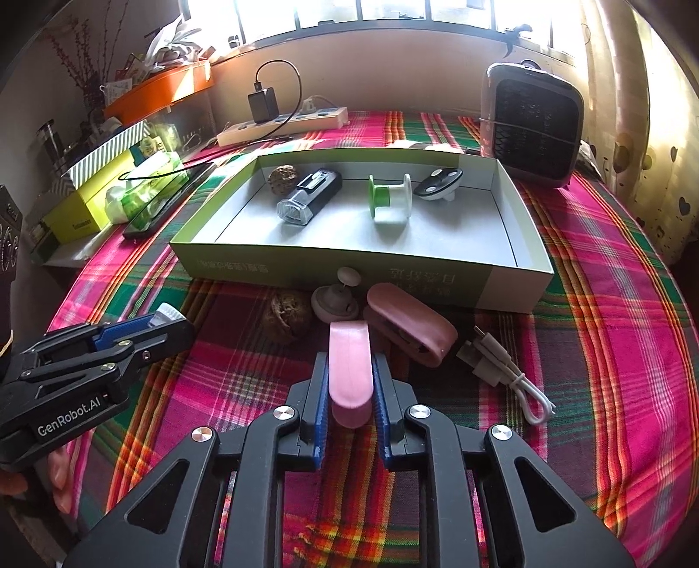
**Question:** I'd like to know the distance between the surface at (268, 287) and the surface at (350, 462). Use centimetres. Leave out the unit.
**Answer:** 11.7

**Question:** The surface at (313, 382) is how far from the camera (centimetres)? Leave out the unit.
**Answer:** 9.5

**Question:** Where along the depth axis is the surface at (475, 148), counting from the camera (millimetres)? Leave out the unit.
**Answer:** 303

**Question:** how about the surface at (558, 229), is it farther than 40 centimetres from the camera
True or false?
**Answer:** False

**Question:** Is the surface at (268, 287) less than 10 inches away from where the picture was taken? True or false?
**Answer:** True

